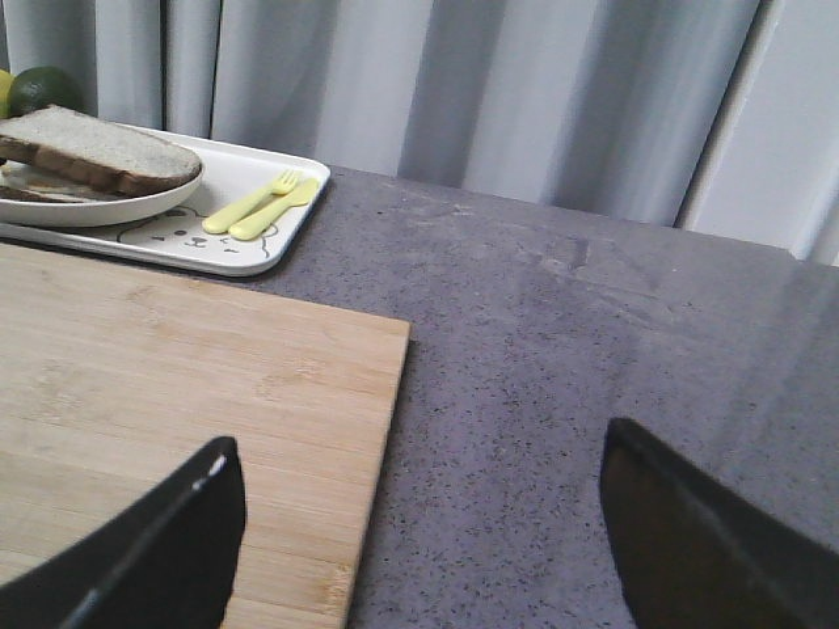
Query: In a list sorted by increasing x-coordinate, would an object exactly at the image centre come before or after the round white plate near <121, 210>?
[1] after [2] before
Result: 1
Query: If you stood beside the camera facing the same way as the lens, which side is the round white plate near <121, 210> on, right or left?
[1] left [2] right
Result: 1
Query: Would the wooden cutting board near <129, 366> get closer to the centre if the camera's view shifted right?
[1] yes [2] no
Result: 2
